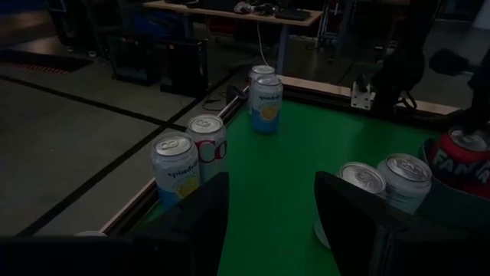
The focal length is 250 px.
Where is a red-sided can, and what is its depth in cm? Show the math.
Pixel: (456, 156)
Endpoints: (441, 180), (470, 134)
Size in pixels = √((470 - 441)² + (180 - 134)²) = 54 px
True size ≈ 8.0 cm
Distance from the camera = focal length × true size / size in pixels = 250 × 8.0 / 54 = 37.0 cm
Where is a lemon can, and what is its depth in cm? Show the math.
Pixel: (268, 87)
Endpoints: (263, 131), (270, 75)
Size in pixels = √((270 - 263)² + (131 - 75)²) = 56 px
True size ≈ 12.7 cm
Distance from the camera = focal length × true size / size in pixels = 250 × 12.7 / 56 = 56.7 cm
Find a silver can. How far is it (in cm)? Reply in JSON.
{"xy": [406, 172], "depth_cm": 30.9}
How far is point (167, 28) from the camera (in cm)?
292.0
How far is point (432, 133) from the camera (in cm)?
61.5
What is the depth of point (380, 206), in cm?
7.1
